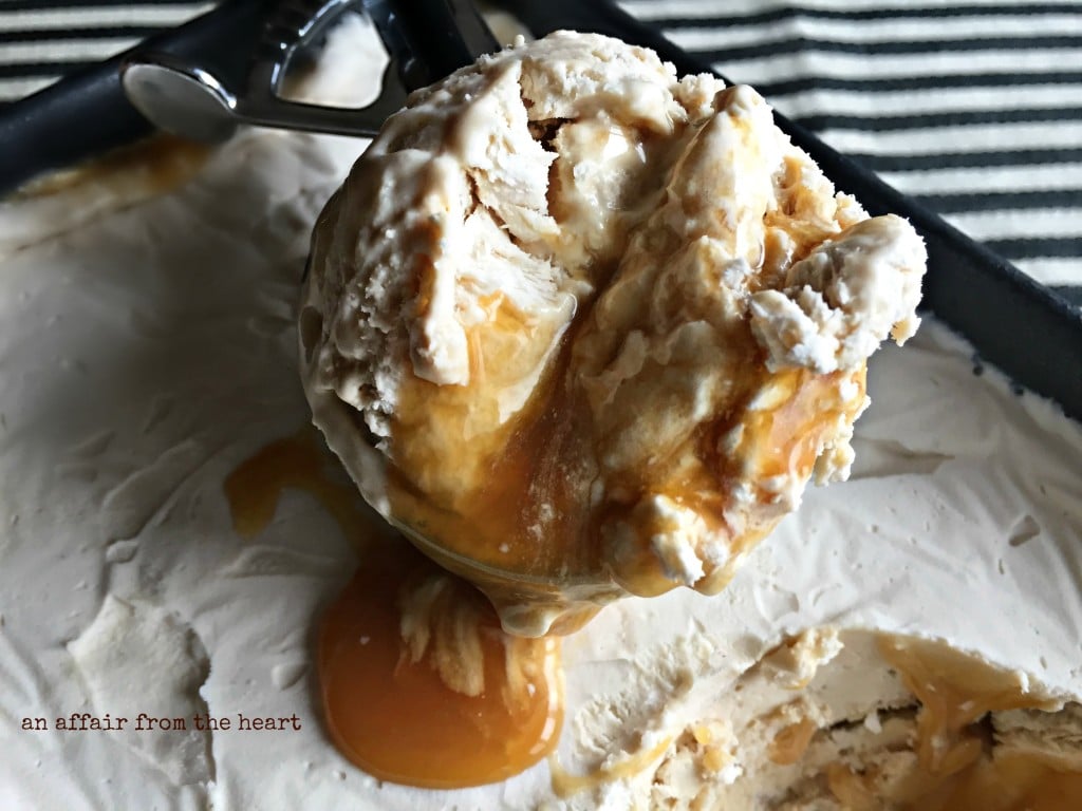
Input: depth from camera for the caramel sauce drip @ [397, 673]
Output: That's 7.6 inches.
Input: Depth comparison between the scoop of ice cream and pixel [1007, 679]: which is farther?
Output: Pixel [1007, 679] is more distant.
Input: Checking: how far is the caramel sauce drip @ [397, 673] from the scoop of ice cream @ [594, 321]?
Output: It's about 2.1 inches.
